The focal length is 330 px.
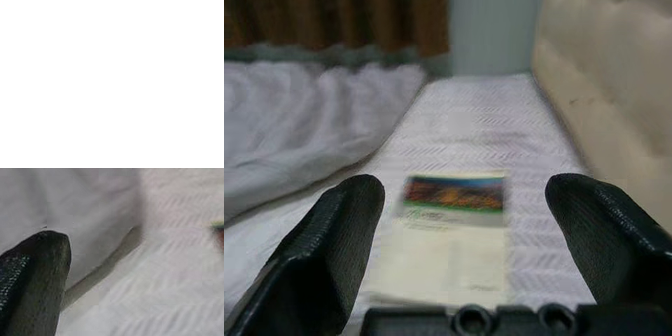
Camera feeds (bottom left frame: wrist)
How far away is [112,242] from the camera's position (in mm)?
512

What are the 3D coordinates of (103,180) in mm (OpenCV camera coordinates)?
(-19, -150, 686)

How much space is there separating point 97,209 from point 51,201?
0.134 meters

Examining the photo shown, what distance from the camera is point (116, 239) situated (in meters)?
0.518

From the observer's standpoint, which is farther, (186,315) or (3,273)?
(186,315)

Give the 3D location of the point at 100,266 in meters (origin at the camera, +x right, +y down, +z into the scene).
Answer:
(-0.017, 0.021, 0.526)

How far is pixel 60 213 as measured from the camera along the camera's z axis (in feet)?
1.977

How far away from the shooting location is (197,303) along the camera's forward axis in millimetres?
454

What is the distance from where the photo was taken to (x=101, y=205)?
564 millimetres

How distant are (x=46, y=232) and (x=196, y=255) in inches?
17.96

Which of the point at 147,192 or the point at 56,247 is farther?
the point at 147,192

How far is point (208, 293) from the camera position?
464mm

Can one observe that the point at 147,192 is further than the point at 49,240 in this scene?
Yes

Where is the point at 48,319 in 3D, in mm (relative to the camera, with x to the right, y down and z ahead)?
(-16, 17, 87)

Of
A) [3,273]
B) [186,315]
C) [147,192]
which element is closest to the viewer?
[3,273]

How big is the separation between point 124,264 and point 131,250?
0.035 meters

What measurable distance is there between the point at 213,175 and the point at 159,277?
35.1cm

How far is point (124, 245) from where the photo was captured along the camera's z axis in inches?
21.96

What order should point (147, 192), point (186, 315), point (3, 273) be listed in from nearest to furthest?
point (3, 273), point (186, 315), point (147, 192)

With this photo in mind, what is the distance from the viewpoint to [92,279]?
505mm

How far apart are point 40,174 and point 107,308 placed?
0.403m

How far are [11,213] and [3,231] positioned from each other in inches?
2.17

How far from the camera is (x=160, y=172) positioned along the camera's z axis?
0.757m
